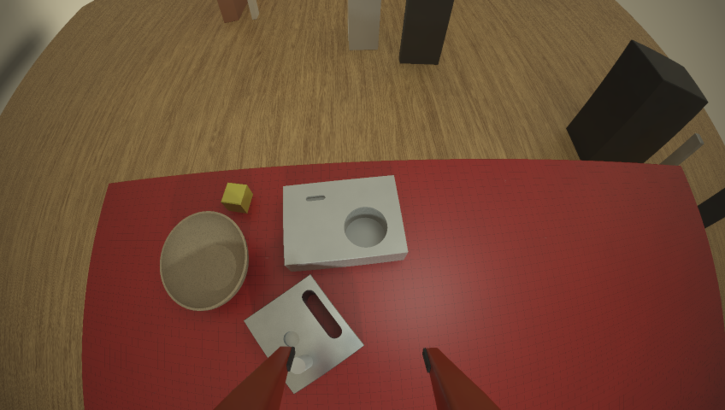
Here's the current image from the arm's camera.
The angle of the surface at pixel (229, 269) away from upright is 90°.
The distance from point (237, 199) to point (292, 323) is 140 millimetres.
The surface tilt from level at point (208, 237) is 43°.
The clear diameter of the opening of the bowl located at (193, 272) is 94 millimetres.
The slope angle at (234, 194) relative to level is 0°.
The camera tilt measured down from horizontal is 65°.
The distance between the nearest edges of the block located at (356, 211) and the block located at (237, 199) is 43 millimetres.
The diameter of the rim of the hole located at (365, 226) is 41 millimetres.
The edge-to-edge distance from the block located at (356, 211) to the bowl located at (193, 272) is 33 millimetres.
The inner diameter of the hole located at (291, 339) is 14 millimetres.
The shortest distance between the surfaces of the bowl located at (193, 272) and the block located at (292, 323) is 22 millimetres.
